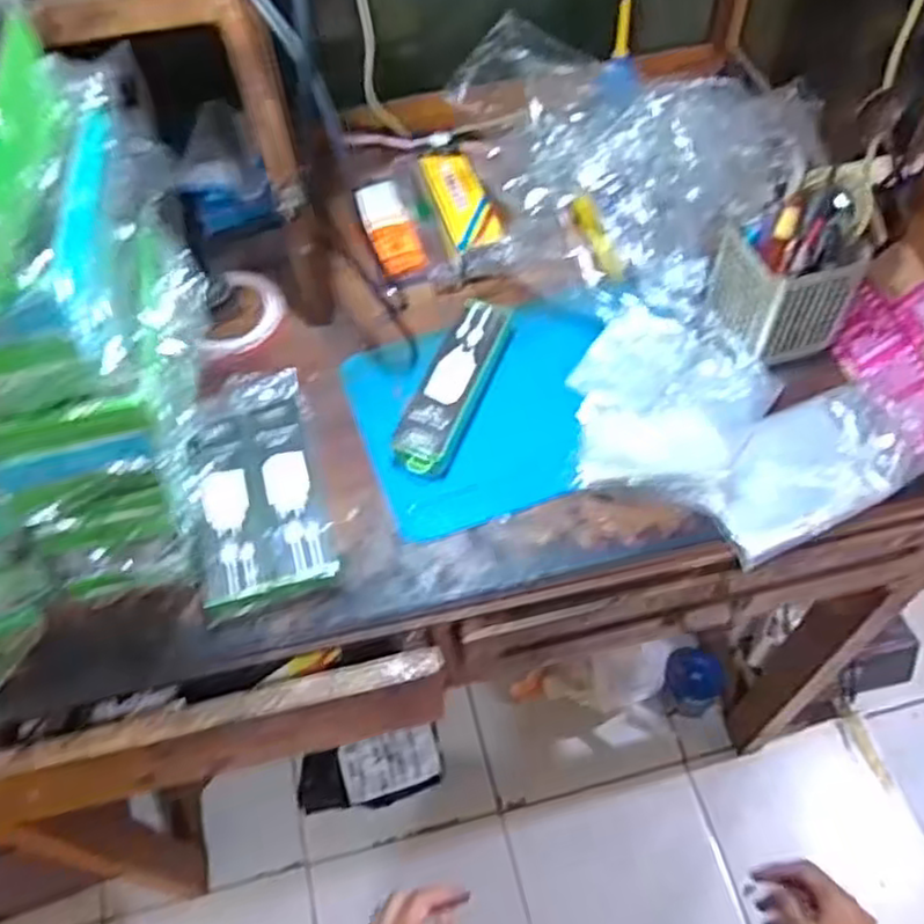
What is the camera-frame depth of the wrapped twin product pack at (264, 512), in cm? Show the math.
Opposite edges: (229, 380), (279, 604)
Physical span parallel to the image plane ≈ 17.5 cm
Span in pixels = sqrt((279 - 229)^2 + (604 - 380)^2) = 230 px
Focal length ≈ 810 px
Distance from the camera = focal length * physical span / span in pixels = 810 * 17.5 / 230 = 61.6 cm
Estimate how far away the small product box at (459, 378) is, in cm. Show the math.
Opposite edges: (493, 303), (410, 473)
Physical span parallel to the image plane ≈ 15.5 cm
Span in pixels = sqrt((493 - 410)^2 + (473 - 303)^2) = 189 px
Distance from the camera = focal length * physical span / span in pixels = 810 * 15.5 / 189 = 66.4 cm
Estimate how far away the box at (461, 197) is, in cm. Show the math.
Opposite edges: (442, 153), (482, 247)
Physical span parallel to the image plane ≈ 9.5 cm
Span in pixels = sqrt((482 - 442)^2 + (247 - 153)^2) = 102 px
Distance from the camera = focal length * physical span / span in pixels = 810 * 9.5 / 102 = 75.4 cm
